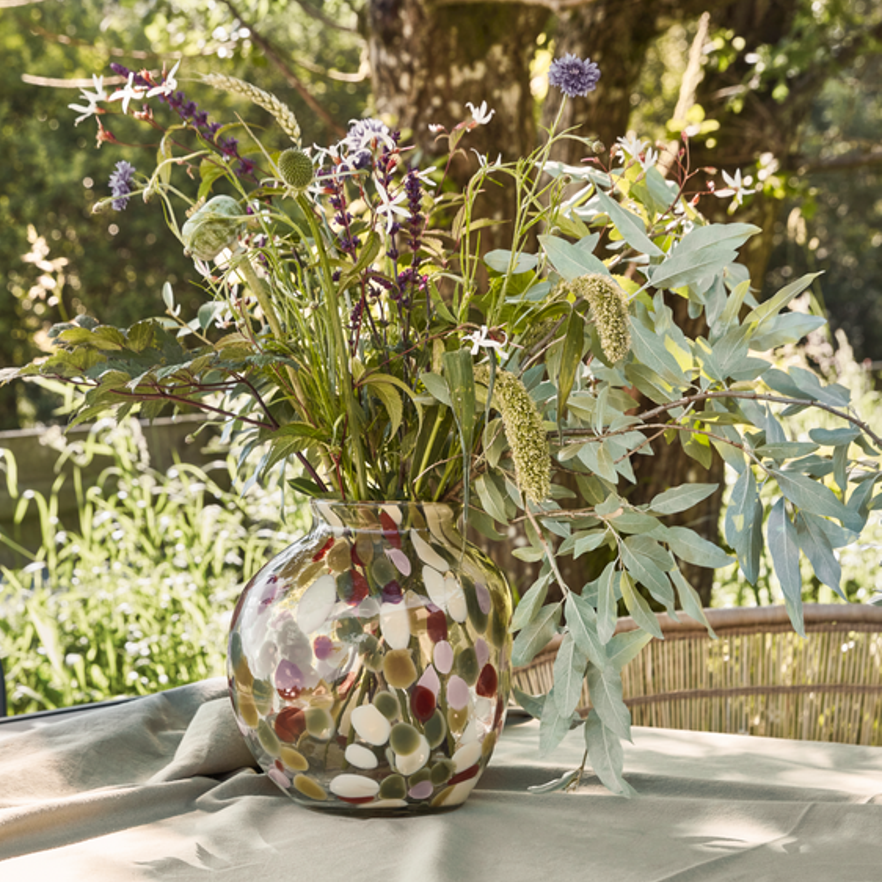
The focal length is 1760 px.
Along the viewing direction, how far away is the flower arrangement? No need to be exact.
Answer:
1.2 meters
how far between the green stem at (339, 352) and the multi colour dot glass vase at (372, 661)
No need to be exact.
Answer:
0.2 meters
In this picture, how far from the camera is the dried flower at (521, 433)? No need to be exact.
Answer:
1.1 meters
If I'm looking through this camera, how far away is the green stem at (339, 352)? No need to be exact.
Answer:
1.2 meters
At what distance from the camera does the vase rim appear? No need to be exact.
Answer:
1.2 meters
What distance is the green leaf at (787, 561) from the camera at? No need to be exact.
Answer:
1.2 meters
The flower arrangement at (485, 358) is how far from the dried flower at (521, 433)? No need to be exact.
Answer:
0.1 meters
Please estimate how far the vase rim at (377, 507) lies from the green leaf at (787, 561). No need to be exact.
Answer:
0.3 meters
